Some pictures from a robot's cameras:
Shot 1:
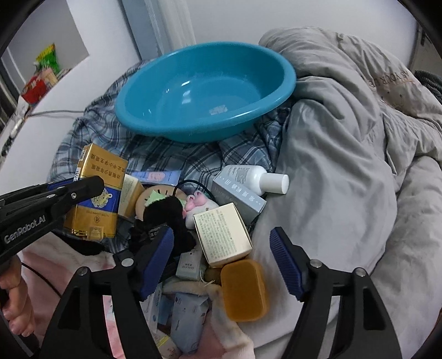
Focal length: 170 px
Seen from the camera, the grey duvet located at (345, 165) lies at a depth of 150 mm.
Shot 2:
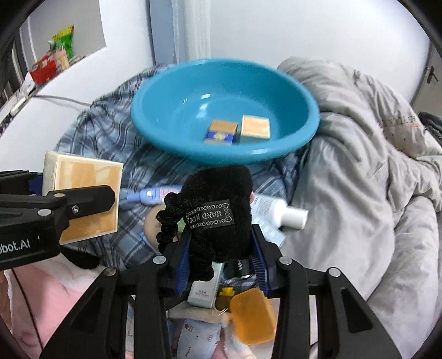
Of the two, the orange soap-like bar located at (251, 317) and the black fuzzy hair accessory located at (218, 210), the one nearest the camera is the black fuzzy hair accessory.
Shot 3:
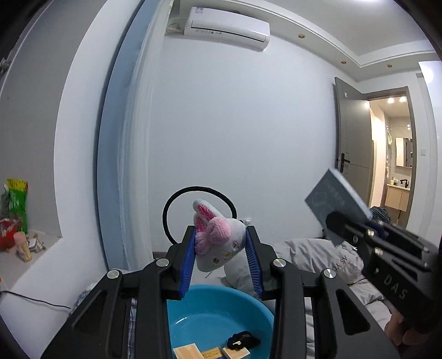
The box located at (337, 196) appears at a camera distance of 128 mm.
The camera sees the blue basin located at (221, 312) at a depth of 426 mm.
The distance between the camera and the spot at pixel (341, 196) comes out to 125 mm.
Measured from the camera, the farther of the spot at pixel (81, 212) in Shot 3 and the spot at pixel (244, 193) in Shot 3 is the spot at pixel (244, 193) in Shot 3.
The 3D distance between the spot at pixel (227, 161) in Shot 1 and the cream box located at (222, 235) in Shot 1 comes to 136 mm.
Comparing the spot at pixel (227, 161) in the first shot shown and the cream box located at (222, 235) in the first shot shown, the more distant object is the spot at pixel (227, 161) in the first shot shown.
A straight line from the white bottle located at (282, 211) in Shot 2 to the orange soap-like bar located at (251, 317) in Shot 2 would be 125 mm long.
